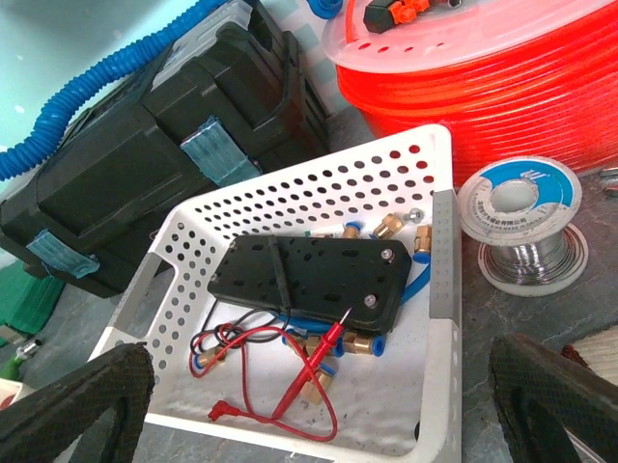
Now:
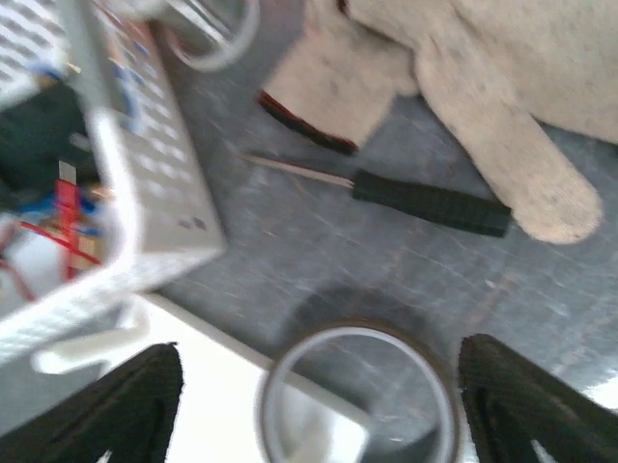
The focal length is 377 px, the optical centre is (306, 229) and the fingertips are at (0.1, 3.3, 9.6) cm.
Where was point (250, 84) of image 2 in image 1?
[549, 327]
